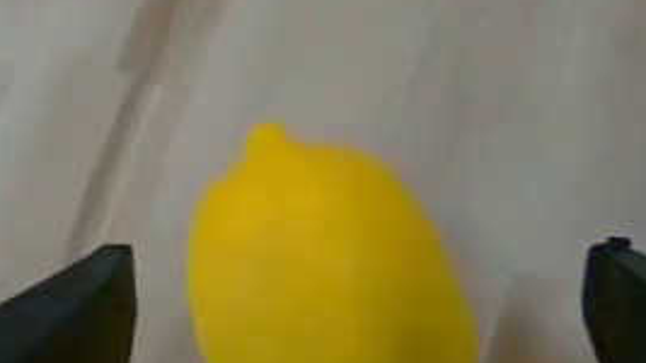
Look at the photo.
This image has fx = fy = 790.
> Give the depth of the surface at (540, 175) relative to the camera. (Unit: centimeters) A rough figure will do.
The depth is 18 cm.
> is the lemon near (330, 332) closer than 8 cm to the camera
no
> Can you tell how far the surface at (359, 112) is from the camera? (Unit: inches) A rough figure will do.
The surface at (359, 112) sits about 7 in away.
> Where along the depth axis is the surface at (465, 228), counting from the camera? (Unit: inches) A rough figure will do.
That's 7 in.
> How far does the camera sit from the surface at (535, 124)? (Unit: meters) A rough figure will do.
It's 0.18 m away.
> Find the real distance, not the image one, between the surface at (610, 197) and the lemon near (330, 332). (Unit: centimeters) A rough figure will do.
Estimated: 8 cm.
